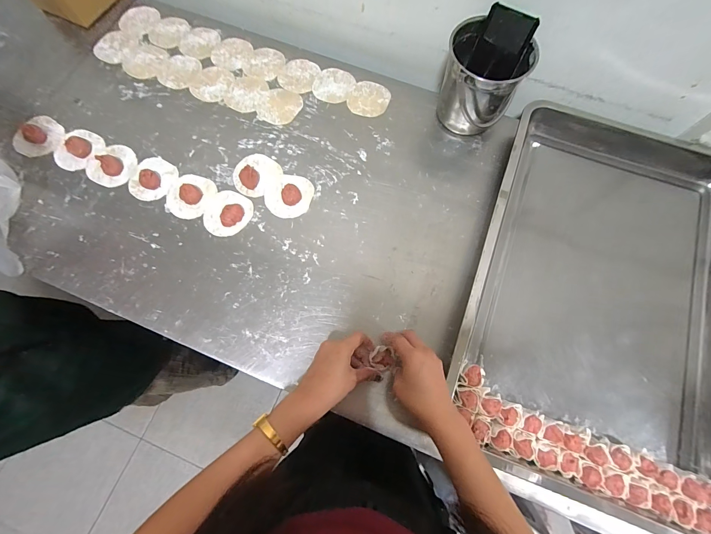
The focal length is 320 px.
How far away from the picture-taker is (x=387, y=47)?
61.0cm

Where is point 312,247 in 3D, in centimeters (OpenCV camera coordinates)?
(-7.2, -3.3, 54.0)

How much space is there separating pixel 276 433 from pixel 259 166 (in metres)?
0.436

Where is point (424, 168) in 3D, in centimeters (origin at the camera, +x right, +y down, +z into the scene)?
(12.5, -17.8, 58.6)

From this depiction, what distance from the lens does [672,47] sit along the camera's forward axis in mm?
476

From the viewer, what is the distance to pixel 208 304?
508 mm

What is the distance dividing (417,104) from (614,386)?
1.898ft

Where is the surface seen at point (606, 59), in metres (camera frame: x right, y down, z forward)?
(0.404, -0.335, 0.521)

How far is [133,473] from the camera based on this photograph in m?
1.146

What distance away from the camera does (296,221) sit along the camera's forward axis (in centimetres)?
55.3

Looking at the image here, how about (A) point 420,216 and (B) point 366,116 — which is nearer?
(A) point 420,216

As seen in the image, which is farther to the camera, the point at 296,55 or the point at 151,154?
the point at 296,55

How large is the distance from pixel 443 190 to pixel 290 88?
357mm

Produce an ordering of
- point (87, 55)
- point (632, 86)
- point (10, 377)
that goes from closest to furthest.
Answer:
point (10, 377) → point (632, 86) → point (87, 55)

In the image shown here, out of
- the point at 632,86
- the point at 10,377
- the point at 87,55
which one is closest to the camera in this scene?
the point at 10,377

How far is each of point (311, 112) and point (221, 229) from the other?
0.921ft

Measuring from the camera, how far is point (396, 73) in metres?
0.635

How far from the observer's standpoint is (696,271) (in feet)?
1.734

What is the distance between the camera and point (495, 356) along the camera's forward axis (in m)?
0.491

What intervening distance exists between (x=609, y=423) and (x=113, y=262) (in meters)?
0.797

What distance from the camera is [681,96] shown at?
523 mm

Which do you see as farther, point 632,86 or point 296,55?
point 296,55

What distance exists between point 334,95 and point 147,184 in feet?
1.233
